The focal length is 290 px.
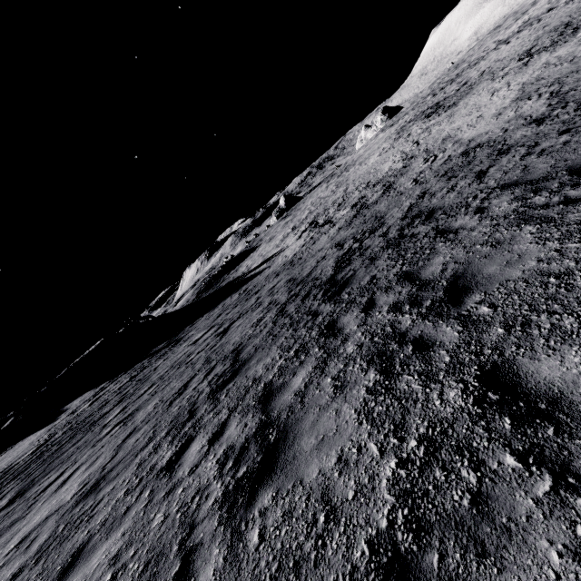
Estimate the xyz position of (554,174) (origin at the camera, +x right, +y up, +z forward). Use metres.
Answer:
(6.07, 2.67, 6.69)

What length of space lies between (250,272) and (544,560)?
33.4 m

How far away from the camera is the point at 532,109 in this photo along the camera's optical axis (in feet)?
42.1

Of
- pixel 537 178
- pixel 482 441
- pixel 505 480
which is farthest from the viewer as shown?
pixel 537 178

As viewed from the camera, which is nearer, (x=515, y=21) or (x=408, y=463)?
(x=408, y=463)

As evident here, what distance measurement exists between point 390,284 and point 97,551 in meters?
7.43

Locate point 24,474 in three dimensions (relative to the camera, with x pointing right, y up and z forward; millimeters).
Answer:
(-11426, -7910, 12500)

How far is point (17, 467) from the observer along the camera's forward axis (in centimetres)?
1498

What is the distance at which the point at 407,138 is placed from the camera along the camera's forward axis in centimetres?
3409

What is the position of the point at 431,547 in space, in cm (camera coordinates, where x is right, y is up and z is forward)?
(108, -197, 222)

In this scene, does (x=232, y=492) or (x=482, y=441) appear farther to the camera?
(x=232, y=492)

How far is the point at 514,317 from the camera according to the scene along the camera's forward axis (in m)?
3.74

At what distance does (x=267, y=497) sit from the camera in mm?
3611

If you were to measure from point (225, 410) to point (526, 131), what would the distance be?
47.1 feet

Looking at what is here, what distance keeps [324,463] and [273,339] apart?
5166mm

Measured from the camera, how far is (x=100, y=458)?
28.1ft

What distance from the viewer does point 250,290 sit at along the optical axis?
21.0m

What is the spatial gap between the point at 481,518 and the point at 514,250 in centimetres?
451

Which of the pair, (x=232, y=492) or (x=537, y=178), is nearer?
(x=232, y=492)

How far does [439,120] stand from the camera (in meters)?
28.0

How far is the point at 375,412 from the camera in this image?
3.75 metres

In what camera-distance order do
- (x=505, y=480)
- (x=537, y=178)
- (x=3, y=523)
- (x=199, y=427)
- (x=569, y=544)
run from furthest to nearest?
(x=3, y=523)
(x=537, y=178)
(x=199, y=427)
(x=505, y=480)
(x=569, y=544)

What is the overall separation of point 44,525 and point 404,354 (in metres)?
9.11
